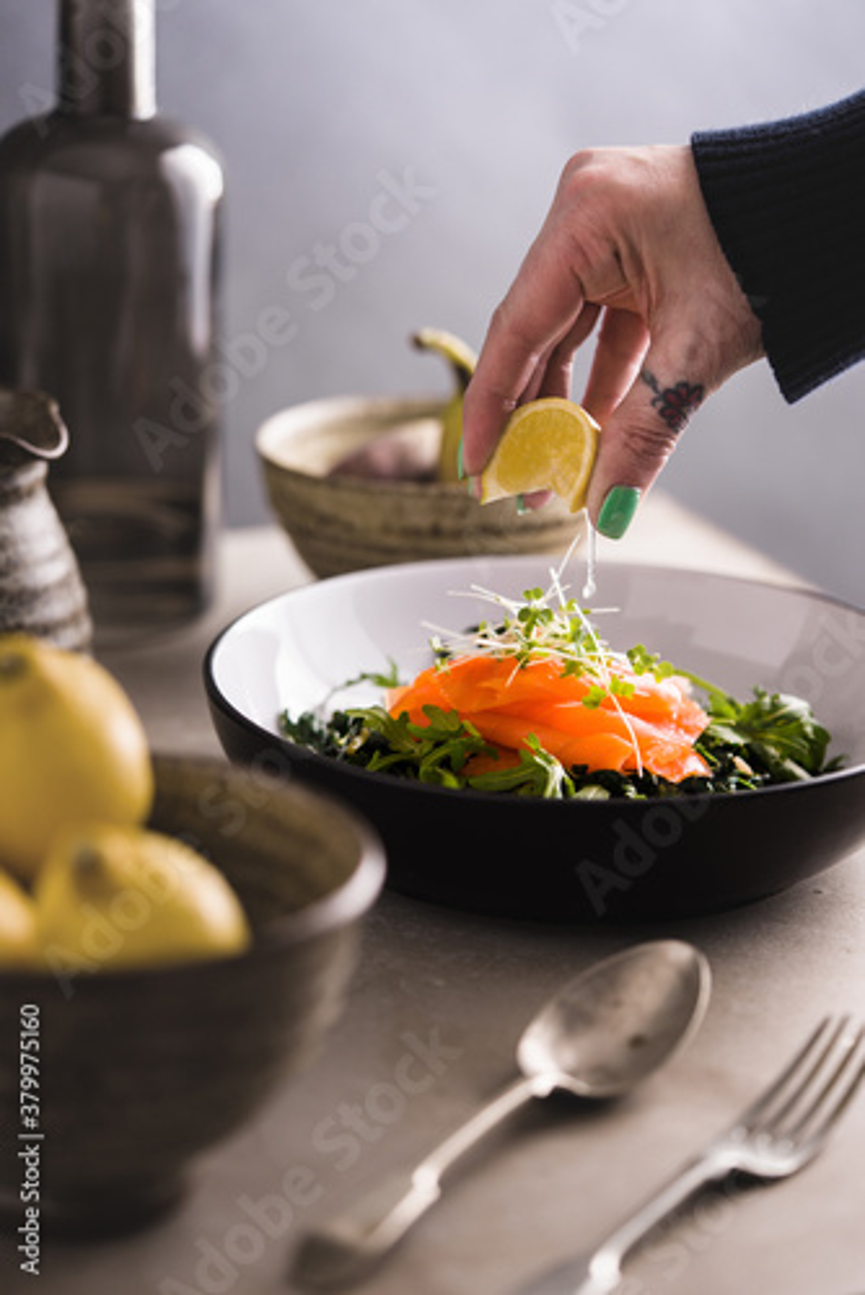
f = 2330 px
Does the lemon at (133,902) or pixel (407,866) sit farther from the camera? pixel (407,866)
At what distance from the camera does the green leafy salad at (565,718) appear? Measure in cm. 87.1
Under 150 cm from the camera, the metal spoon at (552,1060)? yes
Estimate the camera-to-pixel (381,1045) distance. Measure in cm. 77.3
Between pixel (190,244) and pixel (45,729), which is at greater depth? pixel (190,244)
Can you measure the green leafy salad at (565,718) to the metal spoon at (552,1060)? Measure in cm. 17.2
